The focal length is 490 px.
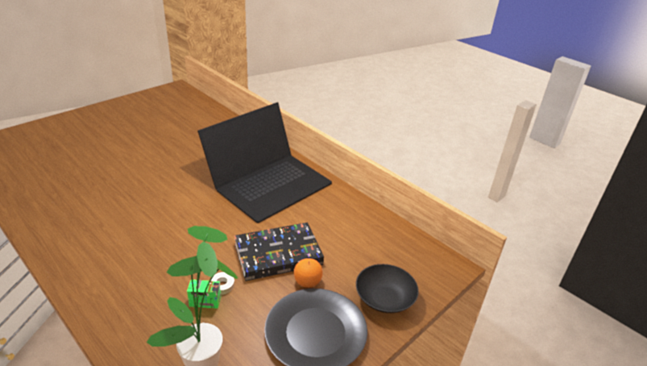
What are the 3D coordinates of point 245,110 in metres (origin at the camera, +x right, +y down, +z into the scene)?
(-0.355, -0.328, 2.241)

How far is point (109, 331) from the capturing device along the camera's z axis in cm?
126.0

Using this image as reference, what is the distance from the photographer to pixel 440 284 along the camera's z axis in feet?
4.773

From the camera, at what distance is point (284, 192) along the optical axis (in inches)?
69.20

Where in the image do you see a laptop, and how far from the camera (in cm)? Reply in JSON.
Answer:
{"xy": [258, 164], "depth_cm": 185.7}

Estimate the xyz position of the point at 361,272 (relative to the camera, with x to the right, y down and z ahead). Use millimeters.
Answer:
(109, 256, 1416)

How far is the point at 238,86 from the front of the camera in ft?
7.261

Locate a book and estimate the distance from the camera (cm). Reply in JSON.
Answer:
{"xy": [276, 250], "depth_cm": 148.3}

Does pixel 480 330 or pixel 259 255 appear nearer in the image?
pixel 259 255

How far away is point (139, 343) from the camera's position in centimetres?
123.9

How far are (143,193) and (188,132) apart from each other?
16.95 inches

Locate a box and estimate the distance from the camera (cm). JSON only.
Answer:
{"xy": [210, 296], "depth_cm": 131.0}

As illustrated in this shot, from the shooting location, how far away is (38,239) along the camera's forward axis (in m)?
1.514

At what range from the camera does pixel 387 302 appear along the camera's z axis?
1.383 m

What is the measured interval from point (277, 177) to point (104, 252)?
2.087ft

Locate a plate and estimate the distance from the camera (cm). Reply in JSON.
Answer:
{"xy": [316, 330], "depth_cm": 129.3}

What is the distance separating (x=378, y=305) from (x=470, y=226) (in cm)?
40.8

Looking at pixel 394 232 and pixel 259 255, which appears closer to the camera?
pixel 259 255

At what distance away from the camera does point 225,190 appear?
1745 mm

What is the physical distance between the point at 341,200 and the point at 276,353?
67.5 centimetres

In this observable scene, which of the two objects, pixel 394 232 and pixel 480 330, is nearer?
pixel 394 232
